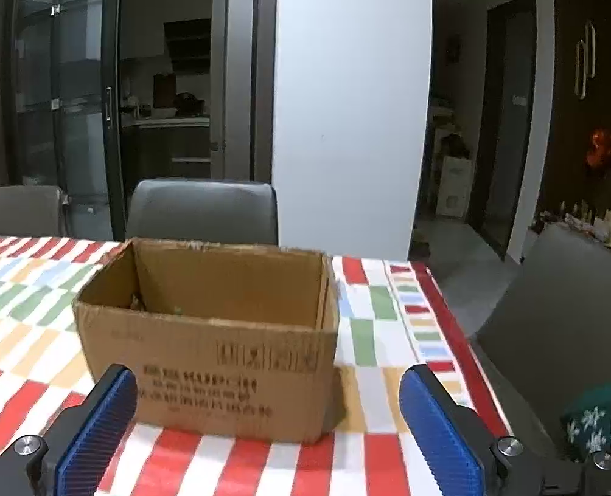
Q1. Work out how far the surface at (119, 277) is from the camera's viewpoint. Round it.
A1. It's about 0.38 meters away.

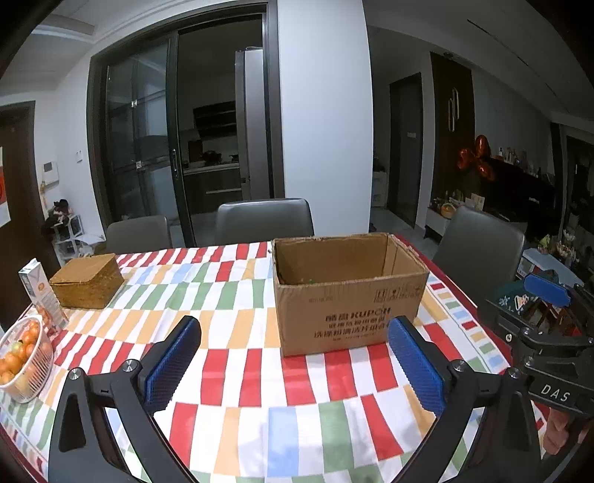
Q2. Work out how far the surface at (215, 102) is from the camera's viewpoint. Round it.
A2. It's about 2.81 meters away.

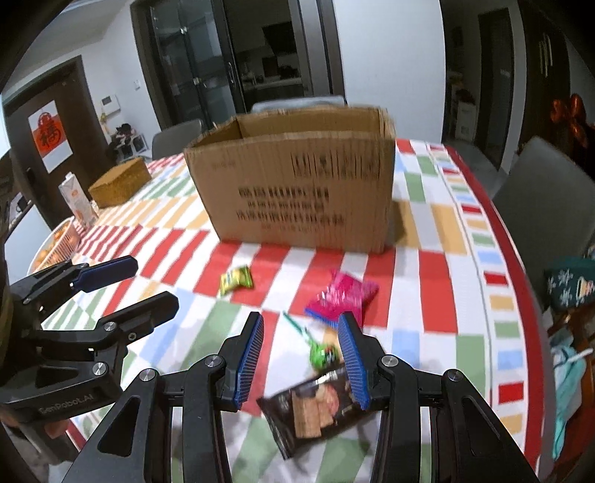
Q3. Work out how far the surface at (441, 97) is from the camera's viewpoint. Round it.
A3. It's about 0.88 meters away.

